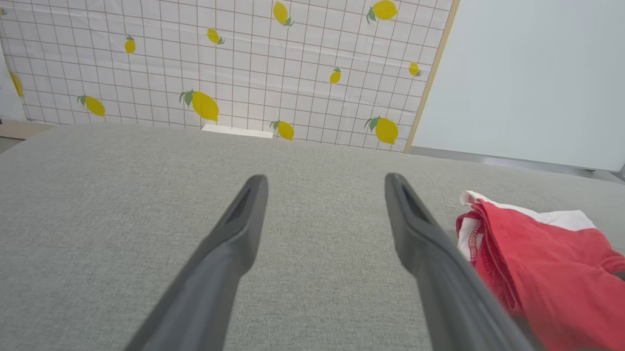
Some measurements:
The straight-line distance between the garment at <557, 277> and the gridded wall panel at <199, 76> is 0.907 m.
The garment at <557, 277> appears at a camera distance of 0.215 m.
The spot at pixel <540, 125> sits 1.152 m from the camera.
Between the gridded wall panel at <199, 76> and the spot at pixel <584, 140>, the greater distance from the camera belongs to the spot at pixel <584, 140>.
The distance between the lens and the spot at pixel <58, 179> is 0.301 m.
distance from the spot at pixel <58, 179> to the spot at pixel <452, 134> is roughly 1.199 m
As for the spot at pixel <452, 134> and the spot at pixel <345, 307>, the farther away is the spot at pixel <452, 134>.
